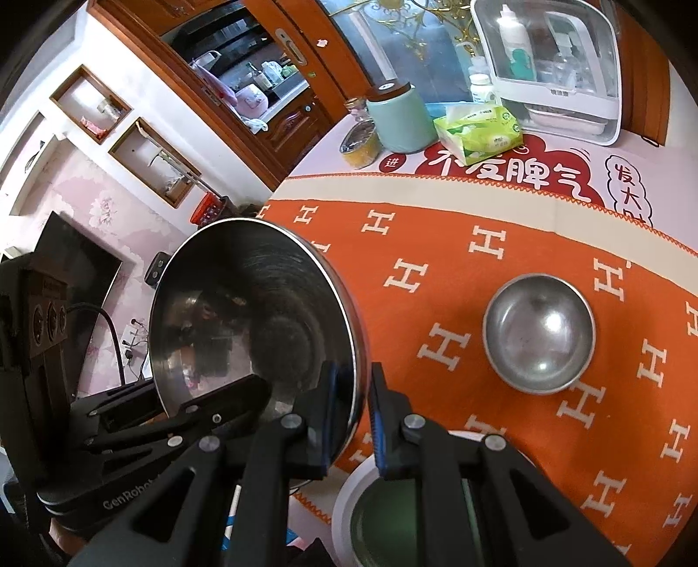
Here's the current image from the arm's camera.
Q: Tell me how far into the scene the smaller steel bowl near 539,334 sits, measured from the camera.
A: Approx. 20.7 cm.
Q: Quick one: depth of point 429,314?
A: Approx. 30.3 cm.
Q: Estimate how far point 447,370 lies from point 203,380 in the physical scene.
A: Approx. 23.1 cm.
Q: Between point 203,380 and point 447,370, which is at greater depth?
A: Point 447,370.
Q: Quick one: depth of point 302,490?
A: Approx. 27.0 cm.
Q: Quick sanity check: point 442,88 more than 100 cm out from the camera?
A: Nope.
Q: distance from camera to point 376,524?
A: Approx. 18.7 cm.
